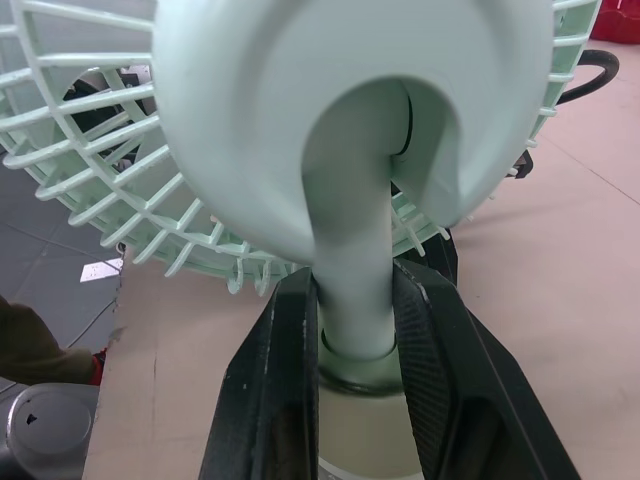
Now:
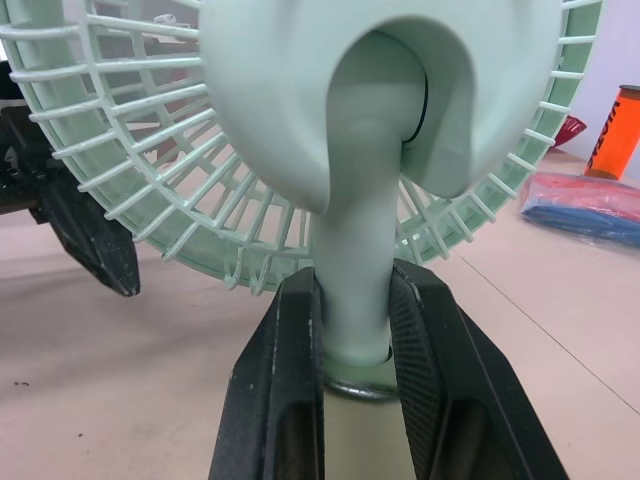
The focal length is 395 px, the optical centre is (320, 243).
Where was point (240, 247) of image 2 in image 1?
moved
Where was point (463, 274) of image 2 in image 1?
[600, 183]
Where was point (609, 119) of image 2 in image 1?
out of view
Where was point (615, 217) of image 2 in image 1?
out of view
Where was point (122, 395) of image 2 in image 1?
hidden
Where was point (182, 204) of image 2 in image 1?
moved
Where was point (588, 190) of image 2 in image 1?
out of view
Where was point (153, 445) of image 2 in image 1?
hidden
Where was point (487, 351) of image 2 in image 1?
on the gripper
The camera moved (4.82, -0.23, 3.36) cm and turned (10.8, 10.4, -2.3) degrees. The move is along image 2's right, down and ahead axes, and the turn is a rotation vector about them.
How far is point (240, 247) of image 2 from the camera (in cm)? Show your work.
In image 1: it moved, so can't triangulate
Estimated depth ≈ 10.3 cm
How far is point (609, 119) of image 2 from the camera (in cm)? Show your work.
In image 1: out of view, so can't triangulate
Estimated depth ≈ 48.8 cm
